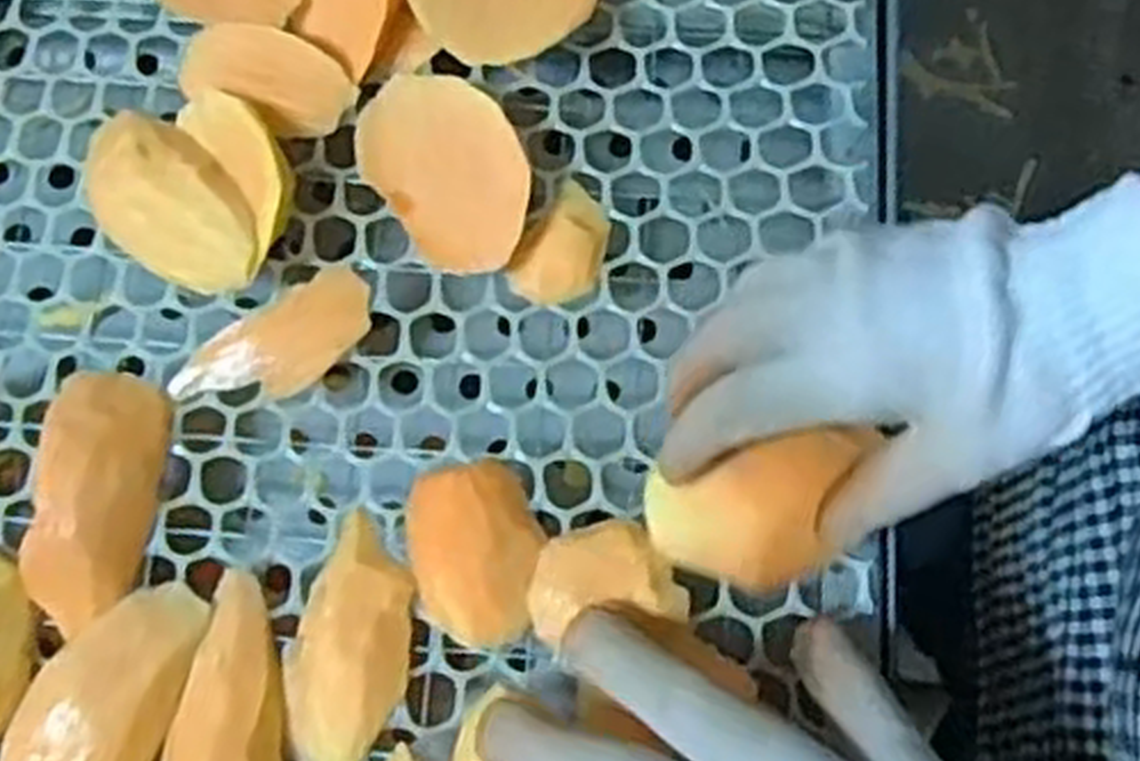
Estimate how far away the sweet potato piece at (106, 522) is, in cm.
45.3
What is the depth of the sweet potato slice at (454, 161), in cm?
48.7
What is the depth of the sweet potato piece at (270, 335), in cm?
47.7
